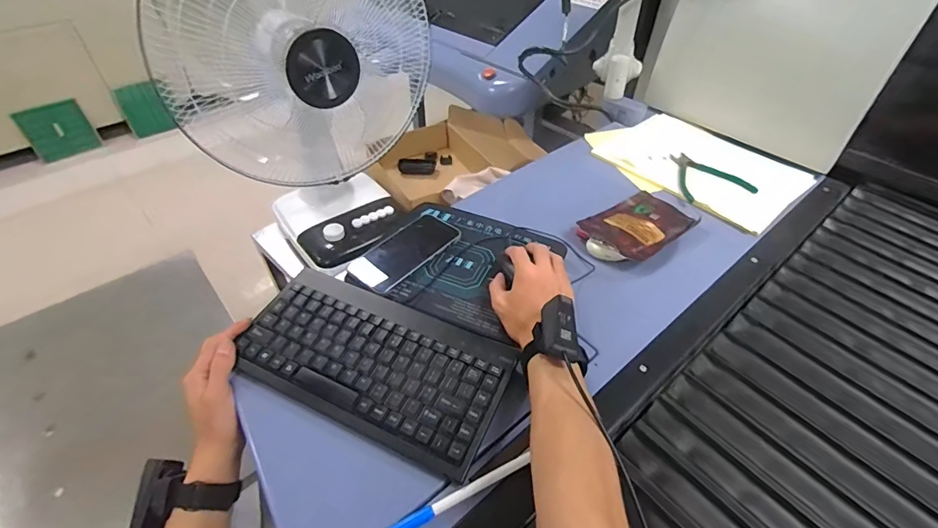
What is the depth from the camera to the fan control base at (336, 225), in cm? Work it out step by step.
Opposite edges: (295, 250), (374, 180)
Physical size across the view ~ 25.2 cm
Size in pixels = sqrt((374 - 295)**2 + (250 - 180)**2) = 106 px
Focal length ~ 430 px
Distance from the camera = focal length * physical size / size in pixels = 430 * 25.2 / 106 = 102.2 cm
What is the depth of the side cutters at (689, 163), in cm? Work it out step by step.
Opposite edges: (669, 155), (757, 193)
Physical size across the view ~ 16.5 cm
Size in pixels = sqrt((757 - 669)**2 + (193 - 155)**2) = 96 px
Distance from the camera = focal length * physical size / size in pixels = 430 * 16.5 / 96 = 73.9 cm
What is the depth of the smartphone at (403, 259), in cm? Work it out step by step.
Opposite edges: (360, 283), (445, 221)
Physical size across the view ~ 14.7 cm
Size in pixels = sqrt((445 - 360)**2 + (283 - 221)**2) = 105 px
Distance from the camera = focal length * physical size / size in pixels = 430 * 14.7 / 105 = 60.2 cm
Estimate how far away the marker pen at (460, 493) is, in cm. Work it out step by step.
Opposite edges: (400, 527), (530, 452)
Physical size across the view ~ 13.4 cm
Size in pixels = sqrt((530 - 400)**2 + (527 - 452)**2) = 150 px
Distance from the camera = focal length * physical size / size in pixels = 430 * 13.4 / 150 = 38.4 cm
